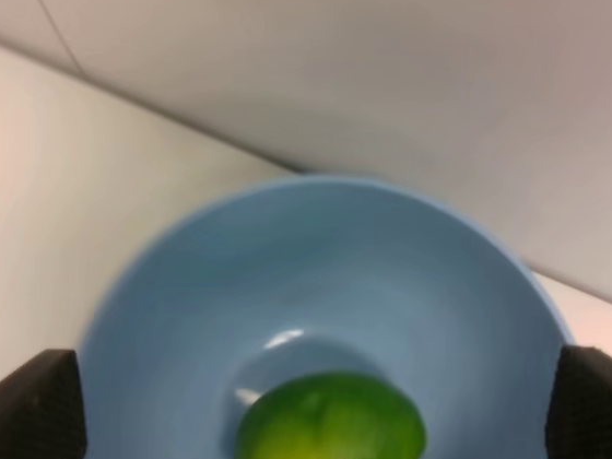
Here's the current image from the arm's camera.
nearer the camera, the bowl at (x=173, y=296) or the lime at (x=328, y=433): lime
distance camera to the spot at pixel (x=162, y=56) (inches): 12.8
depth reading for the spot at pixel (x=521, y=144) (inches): 9.4
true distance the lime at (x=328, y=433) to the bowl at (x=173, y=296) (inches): 3.8
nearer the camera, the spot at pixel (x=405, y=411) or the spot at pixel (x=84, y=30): spot at pixel (x=405, y=411)
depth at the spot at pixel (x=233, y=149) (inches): 15.2
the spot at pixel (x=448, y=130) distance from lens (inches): 10.0
